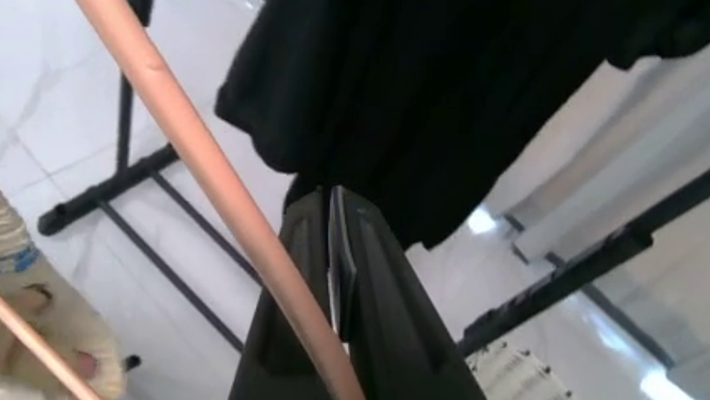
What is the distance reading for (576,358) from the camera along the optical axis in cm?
143.3

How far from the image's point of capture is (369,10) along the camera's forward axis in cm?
46.4

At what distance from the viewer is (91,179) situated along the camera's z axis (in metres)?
1.172

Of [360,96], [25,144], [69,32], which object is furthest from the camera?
[69,32]

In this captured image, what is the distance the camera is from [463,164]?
0.663 m

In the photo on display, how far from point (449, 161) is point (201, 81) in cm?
101.8

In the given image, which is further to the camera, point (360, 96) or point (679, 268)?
point (679, 268)

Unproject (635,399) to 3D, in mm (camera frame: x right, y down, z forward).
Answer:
(697, 501, 1427)

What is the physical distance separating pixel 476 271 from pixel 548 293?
815mm

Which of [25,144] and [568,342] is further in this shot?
[568,342]

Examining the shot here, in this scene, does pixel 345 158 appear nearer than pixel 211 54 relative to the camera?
Yes

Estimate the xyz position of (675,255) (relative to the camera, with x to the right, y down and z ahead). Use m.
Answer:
(0.763, 0.135, 1.394)

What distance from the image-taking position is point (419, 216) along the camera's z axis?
721 millimetres

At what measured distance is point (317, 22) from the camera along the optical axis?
45.1 centimetres

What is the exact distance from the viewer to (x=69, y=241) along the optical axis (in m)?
1.075

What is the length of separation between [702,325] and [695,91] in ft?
1.998

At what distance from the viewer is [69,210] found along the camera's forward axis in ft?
3.525

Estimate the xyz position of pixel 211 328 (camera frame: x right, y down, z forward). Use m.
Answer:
(-0.299, 0.269, 1.094)

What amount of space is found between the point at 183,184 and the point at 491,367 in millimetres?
794

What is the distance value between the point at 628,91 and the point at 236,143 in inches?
35.93

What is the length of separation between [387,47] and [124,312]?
81.3 centimetres

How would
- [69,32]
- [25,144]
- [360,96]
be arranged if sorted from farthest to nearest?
[69,32]
[25,144]
[360,96]

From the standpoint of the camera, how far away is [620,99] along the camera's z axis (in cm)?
128.3
